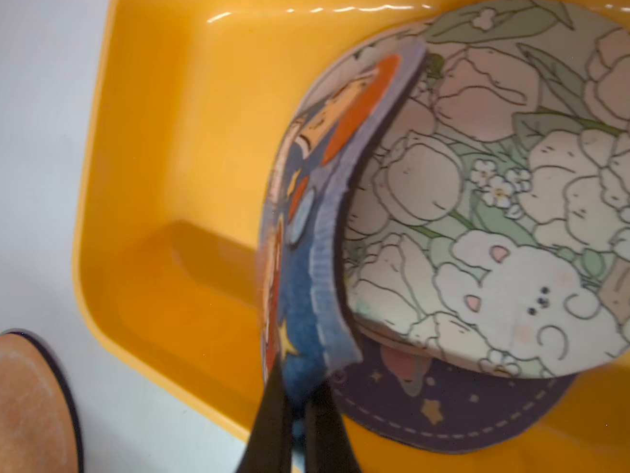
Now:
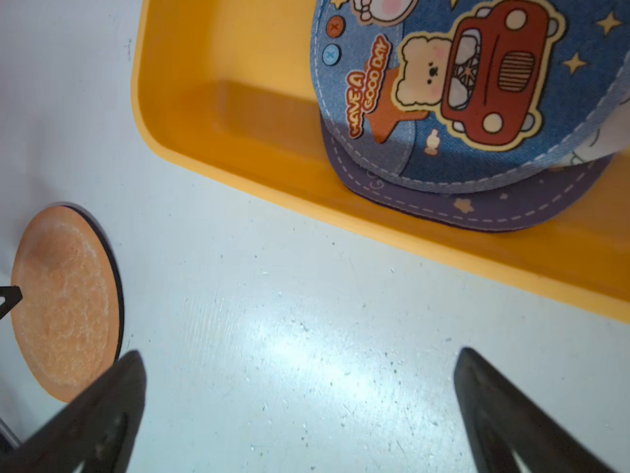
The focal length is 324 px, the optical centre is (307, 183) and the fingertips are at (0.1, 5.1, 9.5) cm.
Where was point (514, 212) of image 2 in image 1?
[486, 422]
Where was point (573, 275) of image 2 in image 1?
out of view
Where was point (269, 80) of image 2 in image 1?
[223, 227]
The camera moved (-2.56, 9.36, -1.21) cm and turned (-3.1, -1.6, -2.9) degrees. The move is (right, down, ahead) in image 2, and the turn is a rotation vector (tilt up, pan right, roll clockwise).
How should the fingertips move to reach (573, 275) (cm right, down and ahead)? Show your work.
Match in image 1: out of view, so can't triangulate
Depth by eye ≈ 13.6 cm
Right of the camera ≈ 11.3 cm
Down from the camera ≈ 3.6 cm
From the fingertips = (right, down, depth) − fingertips = (11.3, 3.6, 13.6) − (0.1, 5.1, 9.5) = (11.2, -1.5, 4.1) cm
Between the fingers? no
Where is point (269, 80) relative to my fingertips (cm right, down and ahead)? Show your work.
Match in image 1: (223, 227)
Lens distortion: small, but non-square pixels can throw off triangulation
Depth by eye ≈ 26.5 cm
Right of the camera ≈ -3.1 cm
Down from the camera ≈ -7.8 cm
From the fingertips = (right, down, depth) − fingertips = (-3.1, -7.8, 26.5) − (0.1, 5.1, 9.5) = (-3.2, -12.9, 17.0) cm
Between the fingers? no
